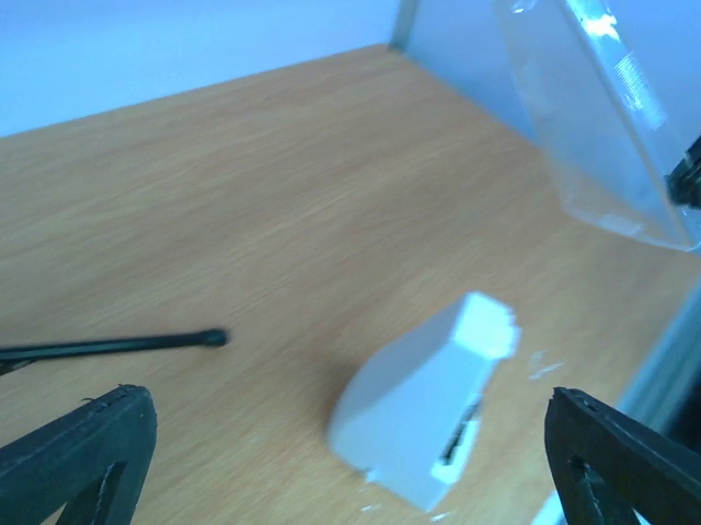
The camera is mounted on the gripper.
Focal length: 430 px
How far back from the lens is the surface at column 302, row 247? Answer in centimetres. around 50.0 centimetres
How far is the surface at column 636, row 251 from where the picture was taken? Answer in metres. around 0.601 metres
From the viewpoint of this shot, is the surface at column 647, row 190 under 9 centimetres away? nope
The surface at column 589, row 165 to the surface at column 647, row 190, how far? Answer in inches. around 1.1 inches
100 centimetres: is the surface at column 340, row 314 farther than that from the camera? nope
